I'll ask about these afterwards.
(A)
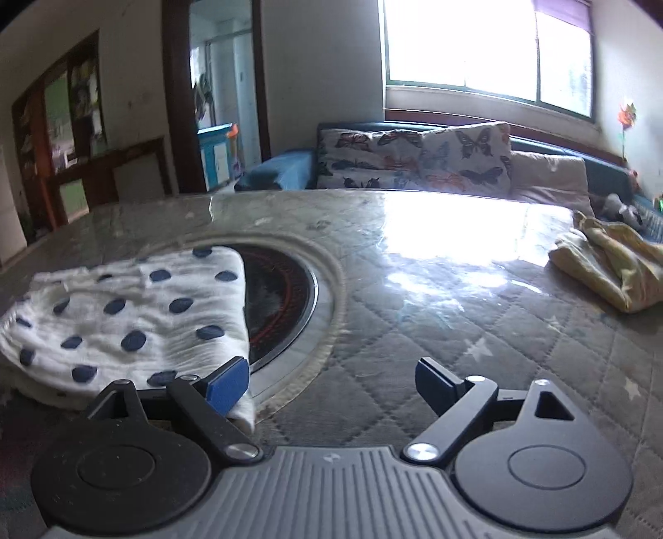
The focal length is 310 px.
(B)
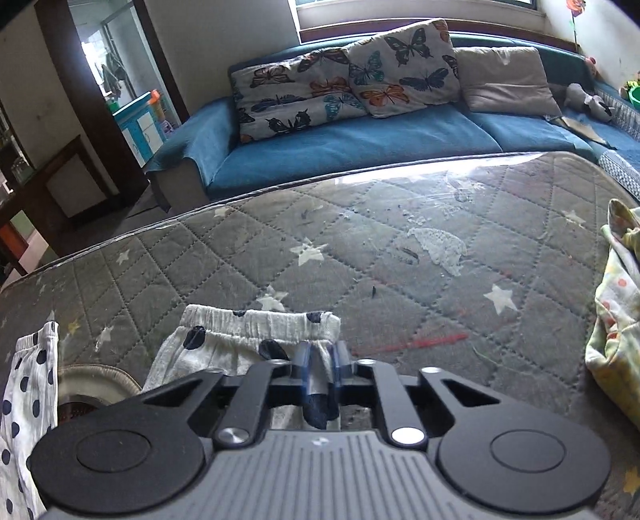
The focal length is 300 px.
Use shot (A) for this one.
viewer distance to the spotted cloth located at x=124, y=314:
0.249 m
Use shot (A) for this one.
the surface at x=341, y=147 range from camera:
1.802 m
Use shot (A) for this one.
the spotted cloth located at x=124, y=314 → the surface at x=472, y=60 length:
3.231 m
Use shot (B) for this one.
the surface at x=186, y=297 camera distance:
0.251 m
